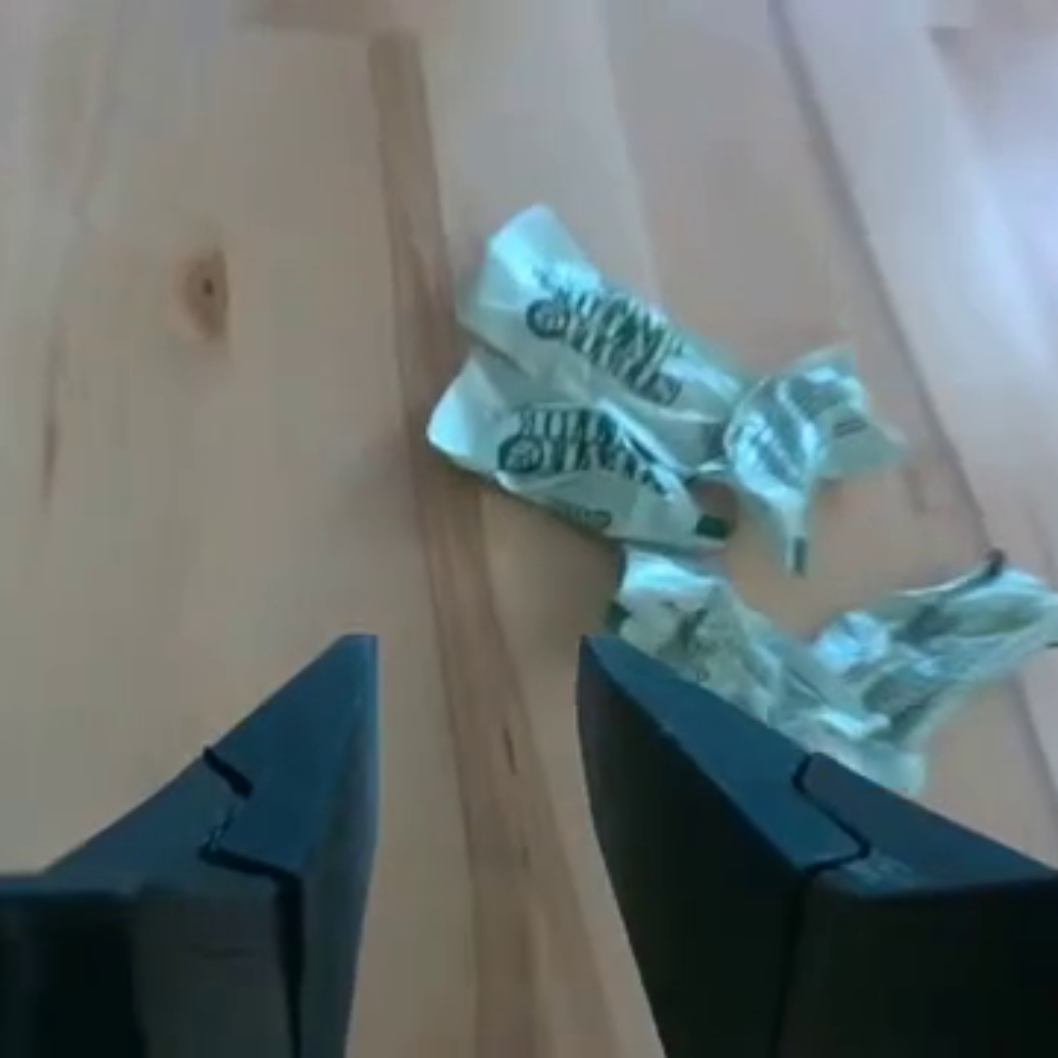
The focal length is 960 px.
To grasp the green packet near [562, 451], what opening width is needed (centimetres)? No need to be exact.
Probably around 2 cm.

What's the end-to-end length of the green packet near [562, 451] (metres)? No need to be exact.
It's about 0.05 m long.

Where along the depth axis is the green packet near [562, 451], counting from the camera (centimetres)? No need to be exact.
17 cm.

